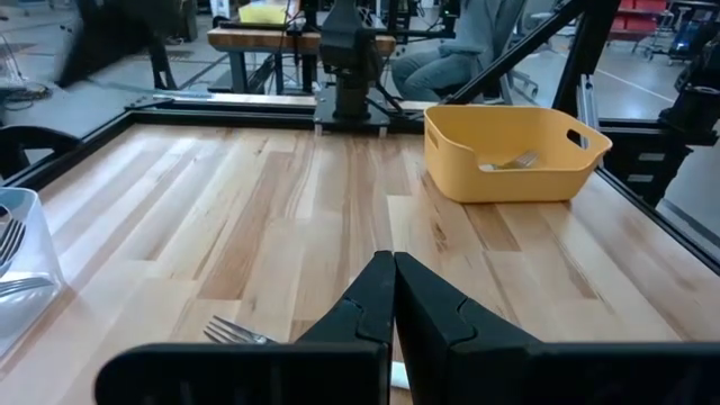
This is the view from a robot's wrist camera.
Depth reading at the spot at pixel (187, 118), in centimeters?
=> 61.4
Looking at this photo, is the spot at pixel (69, 60) or the spot at pixel (620, 97) farther from where the picture was taken?
=> spot at pixel (620, 97)
Estimate how far the spot at pixel (69, 60) lies from the spot at pixel (138, 192) in the physical scene. In centimeters, please.
=> 18.6
Tell me how far it is between the spot at pixel (620, 97) and the spot at pixel (477, 26). In centimeters, please.
=> 253.7
Out of the spot at pixel (138, 192) and the spot at pixel (477, 26), which one is the farther away?
=> spot at pixel (477, 26)
